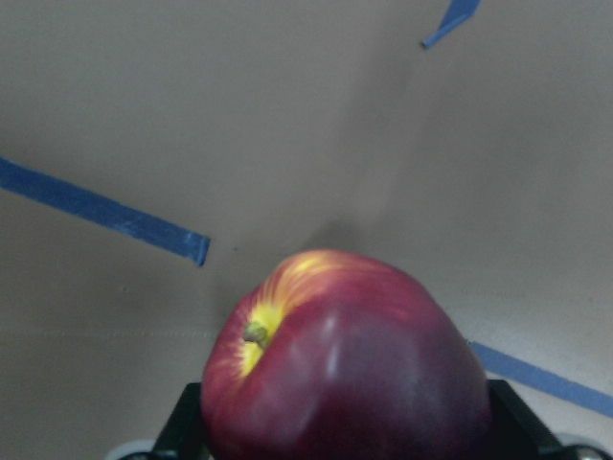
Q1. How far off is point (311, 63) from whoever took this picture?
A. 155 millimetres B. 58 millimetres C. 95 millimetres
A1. A. 155 millimetres

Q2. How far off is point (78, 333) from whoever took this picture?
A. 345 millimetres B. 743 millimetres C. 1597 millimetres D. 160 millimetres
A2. D. 160 millimetres

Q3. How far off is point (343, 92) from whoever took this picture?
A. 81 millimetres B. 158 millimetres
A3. B. 158 millimetres

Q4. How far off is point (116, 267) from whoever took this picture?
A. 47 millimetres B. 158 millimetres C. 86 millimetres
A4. B. 158 millimetres

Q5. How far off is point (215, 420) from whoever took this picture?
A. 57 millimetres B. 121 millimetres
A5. B. 121 millimetres

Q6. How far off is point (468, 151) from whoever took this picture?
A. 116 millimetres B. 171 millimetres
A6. B. 171 millimetres

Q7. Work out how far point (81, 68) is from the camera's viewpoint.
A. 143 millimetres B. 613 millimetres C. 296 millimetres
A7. A. 143 millimetres

